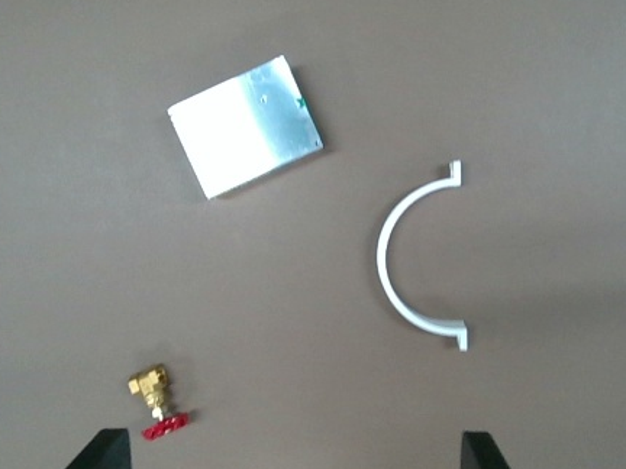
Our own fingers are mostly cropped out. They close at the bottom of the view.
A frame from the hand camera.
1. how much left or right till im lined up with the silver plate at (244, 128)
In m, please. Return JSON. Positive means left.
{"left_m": 0.077}
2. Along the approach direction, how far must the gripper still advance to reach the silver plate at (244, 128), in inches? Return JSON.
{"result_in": 16.4}
